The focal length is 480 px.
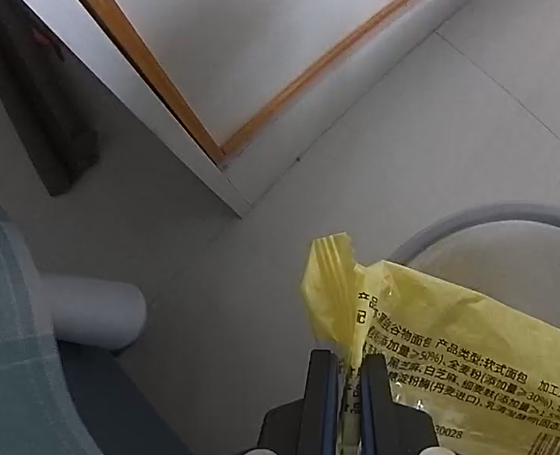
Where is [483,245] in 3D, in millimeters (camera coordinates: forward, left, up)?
(249, -112, -9)

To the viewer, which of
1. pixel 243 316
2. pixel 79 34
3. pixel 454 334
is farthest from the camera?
pixel 243 316

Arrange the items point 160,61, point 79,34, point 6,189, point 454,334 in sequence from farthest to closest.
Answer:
point 6,189 > point 160,61 > point 79,34 > point 454,334

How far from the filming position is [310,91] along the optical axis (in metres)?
0.360

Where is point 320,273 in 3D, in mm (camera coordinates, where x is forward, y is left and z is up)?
(116, -10, -11)

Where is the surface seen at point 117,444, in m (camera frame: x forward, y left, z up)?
(0.255, 0.100, -0.127)

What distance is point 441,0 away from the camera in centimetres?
39.9

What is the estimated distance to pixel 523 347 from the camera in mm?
118

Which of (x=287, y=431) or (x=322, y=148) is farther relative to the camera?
(x=322, y=148)

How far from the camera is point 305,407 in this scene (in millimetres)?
89

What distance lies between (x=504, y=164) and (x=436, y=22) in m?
0.164

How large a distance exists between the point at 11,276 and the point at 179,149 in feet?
0.411

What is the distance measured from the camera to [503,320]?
0.396 feet

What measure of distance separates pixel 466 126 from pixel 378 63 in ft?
0.362

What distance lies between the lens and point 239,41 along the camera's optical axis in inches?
10.31

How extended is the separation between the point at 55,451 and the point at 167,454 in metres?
0.112

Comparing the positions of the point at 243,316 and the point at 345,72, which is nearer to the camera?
the point at 345,72

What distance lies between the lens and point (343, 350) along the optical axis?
112 millimetres

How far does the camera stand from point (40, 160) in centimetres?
50.4

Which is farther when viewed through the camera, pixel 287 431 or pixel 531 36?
pixel 531 36

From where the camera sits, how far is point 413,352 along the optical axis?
11.9cm

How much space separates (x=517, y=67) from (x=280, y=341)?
37.5 centimetres

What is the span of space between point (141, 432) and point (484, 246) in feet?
0.810
